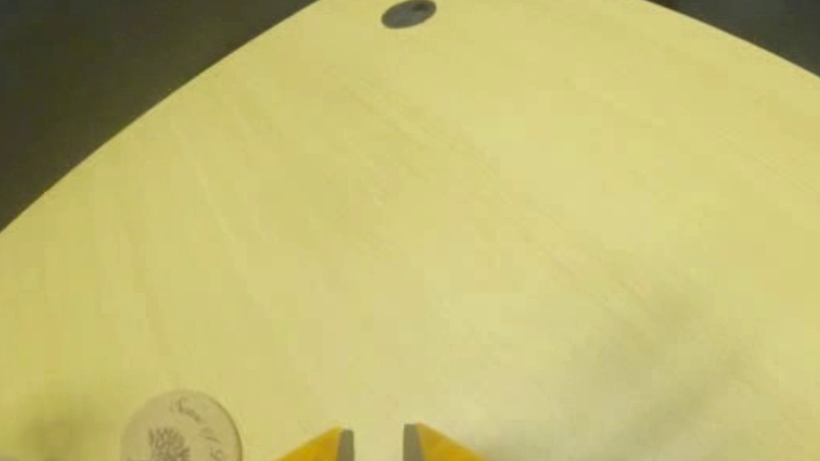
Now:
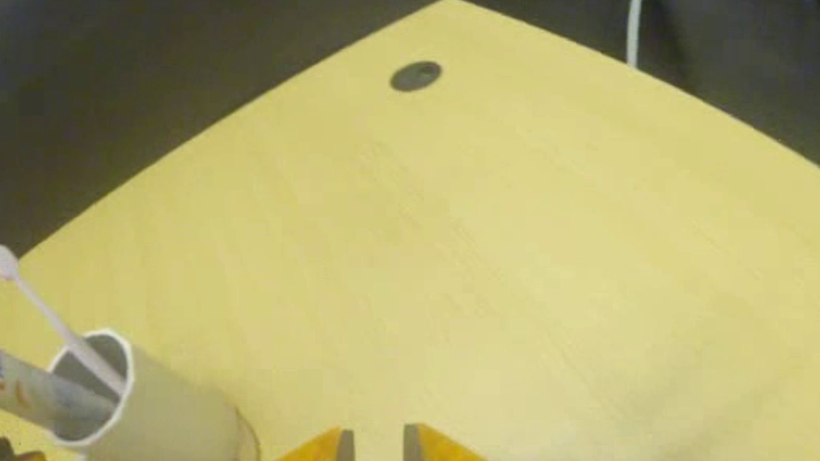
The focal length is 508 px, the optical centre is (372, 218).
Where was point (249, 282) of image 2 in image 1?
[246, 233]
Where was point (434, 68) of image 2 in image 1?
[427, 5]
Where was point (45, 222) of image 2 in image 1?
[21, 194]
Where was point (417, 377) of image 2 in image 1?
[450, 318]
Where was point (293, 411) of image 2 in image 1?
[310, 369]
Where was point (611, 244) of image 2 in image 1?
[644, 163]
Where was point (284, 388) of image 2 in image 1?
[297, 345]
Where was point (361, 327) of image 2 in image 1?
[380, 268]
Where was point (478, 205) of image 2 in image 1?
[494, 132]
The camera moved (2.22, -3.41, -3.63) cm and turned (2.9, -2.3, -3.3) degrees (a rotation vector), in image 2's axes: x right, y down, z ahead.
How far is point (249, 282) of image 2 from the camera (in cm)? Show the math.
Same point in image 1: (246, 233)
Lens distortion: too large to triangulate
Depth by eye ≈ 41.4 cm
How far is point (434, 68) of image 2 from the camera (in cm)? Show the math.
Same point in image 1: (427, 5)
Lens distortion: too large to triangulate
Depth by eye ≈ 53.3 cm
